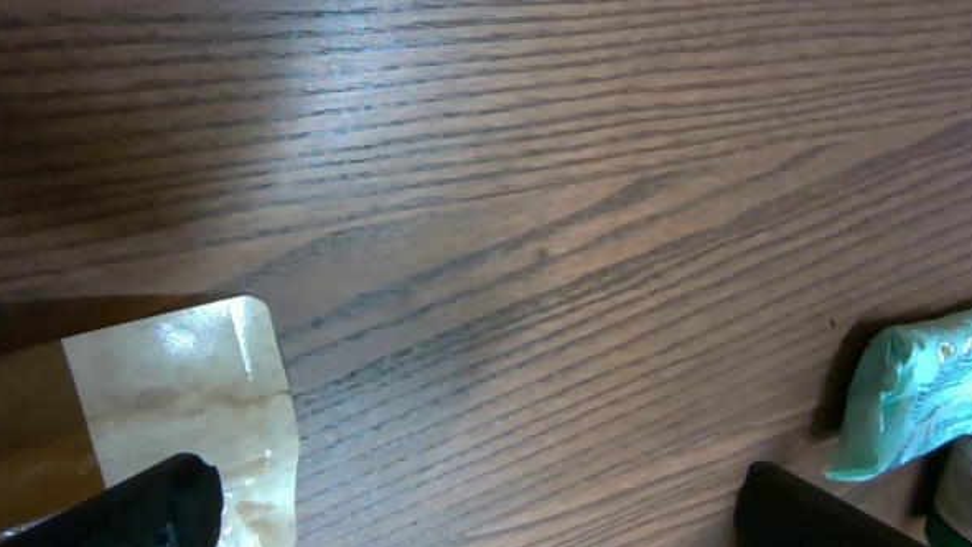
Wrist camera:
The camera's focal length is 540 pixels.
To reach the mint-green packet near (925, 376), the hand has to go right.
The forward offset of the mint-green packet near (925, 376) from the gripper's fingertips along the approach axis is 4.7 inches.
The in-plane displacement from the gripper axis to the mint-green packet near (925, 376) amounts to 7.7 inches to the right and 2.3 inches down.
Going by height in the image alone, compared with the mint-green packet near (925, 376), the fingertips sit lower.
